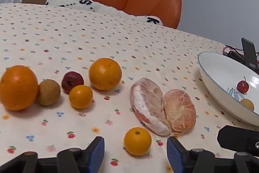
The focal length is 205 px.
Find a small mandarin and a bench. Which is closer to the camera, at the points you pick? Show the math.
Small mandarin: pixel (138, 140), depth: about 17.3 cm
Bench: pixel (56, 40), depth: about 30.8 cm
Comparison: 17.3 < 30.8
Closer: small mandarin
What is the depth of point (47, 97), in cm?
18.4
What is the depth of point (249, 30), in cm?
108.4
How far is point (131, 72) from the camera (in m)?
0.301
